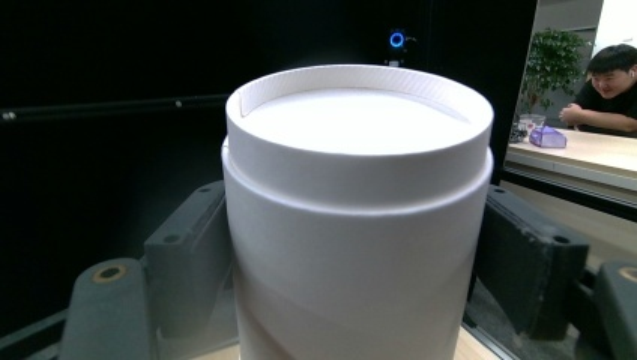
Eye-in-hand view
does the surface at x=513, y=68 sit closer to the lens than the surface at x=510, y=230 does No
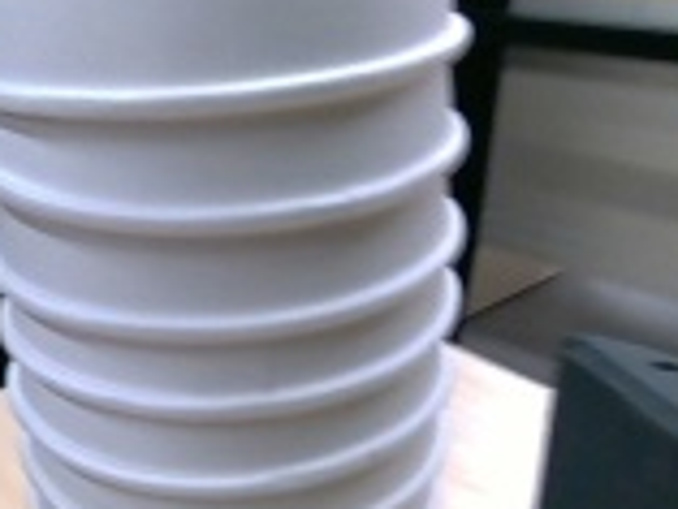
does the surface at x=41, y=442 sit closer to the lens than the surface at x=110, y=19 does No
